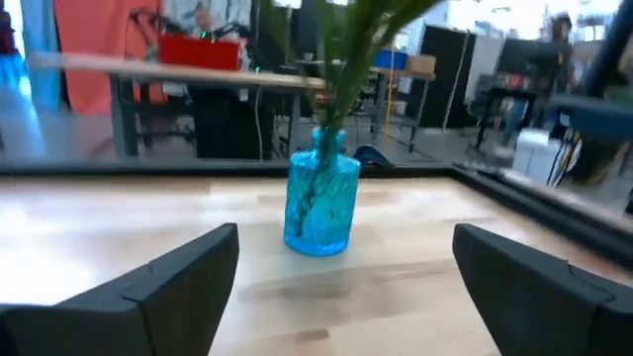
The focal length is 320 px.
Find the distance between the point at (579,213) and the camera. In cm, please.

40.8

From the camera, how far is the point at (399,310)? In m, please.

0.237

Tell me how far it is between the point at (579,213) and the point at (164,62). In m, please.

2.444

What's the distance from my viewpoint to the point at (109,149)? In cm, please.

307.6

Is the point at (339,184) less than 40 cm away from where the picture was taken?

Yep.

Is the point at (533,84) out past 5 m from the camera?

Nope.

